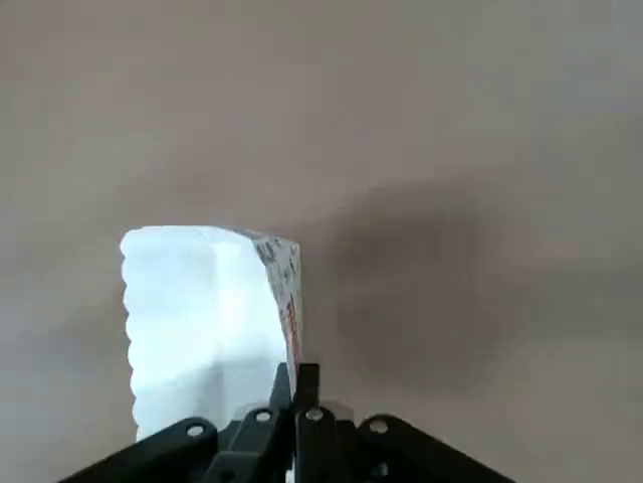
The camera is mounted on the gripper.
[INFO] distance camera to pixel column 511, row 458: 244 millimetres
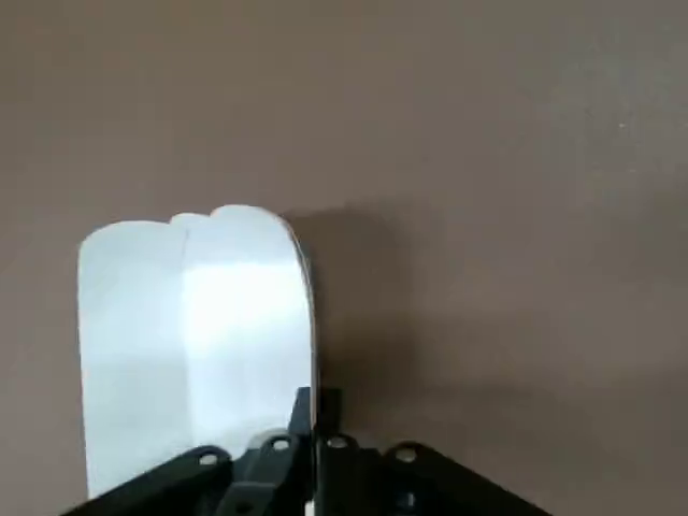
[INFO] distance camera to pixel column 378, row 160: 167 millimetres
